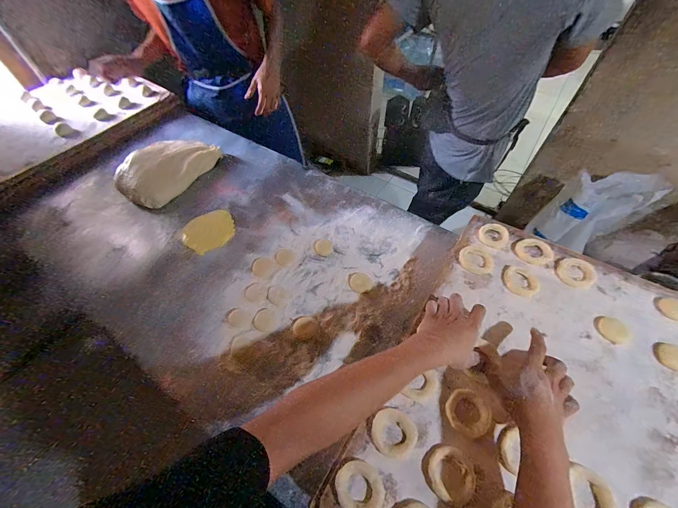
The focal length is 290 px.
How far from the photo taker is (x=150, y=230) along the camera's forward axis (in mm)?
750

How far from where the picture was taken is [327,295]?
641 millimetres

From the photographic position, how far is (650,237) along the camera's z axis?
4.553 ft

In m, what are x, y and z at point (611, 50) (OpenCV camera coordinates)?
(1.124, -0.837, 1.191)

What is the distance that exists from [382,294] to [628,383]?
1.359ft

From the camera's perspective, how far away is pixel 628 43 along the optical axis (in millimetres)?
1145

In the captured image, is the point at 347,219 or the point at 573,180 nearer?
the point at 347,219

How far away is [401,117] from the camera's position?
2092 mm

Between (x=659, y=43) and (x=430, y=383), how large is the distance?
63.21 inches

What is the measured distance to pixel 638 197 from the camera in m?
1.25

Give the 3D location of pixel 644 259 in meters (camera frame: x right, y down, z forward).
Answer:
(1.499, 0.029, 1.417)

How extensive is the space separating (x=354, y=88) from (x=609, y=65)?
1.23 meters

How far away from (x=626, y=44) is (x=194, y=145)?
168.7cm

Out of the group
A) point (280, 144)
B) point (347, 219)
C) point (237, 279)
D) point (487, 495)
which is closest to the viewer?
point (487, 495)

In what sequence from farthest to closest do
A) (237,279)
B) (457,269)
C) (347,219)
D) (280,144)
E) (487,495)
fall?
(280,144) > (347,219) > (237,279) > (457,269) > (487,495)

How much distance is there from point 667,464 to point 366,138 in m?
2.10

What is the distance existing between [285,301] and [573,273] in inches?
22.64

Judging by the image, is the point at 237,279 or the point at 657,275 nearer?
the point at 237,279

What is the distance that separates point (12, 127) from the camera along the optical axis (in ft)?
2.90

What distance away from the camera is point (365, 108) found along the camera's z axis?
1937mm

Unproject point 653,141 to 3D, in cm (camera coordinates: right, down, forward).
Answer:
(133.9, -47.7, 123.1)

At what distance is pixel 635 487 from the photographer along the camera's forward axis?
372 millimetres

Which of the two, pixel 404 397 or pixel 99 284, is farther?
pixel 99 284
